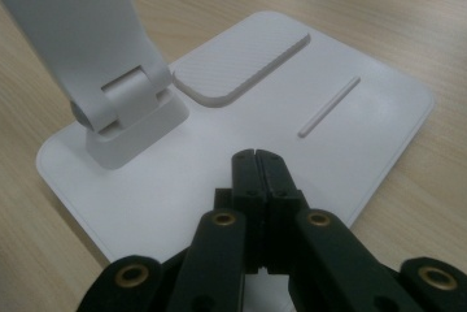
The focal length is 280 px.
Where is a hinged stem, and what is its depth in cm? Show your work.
Position in the image: (123, 111)
Opposite edges: (59, 84), (144, 34)
Size in the image = √((144 - 59)² + (84 - 34)²) = 99 px
True size ≈ 3.6 cm
Depth = focal length · true size / size in the image = 280 · 3.6 / 99 = 10.2 cm
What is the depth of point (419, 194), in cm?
13.0
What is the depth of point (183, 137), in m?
0.13
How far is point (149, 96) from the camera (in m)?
0.12
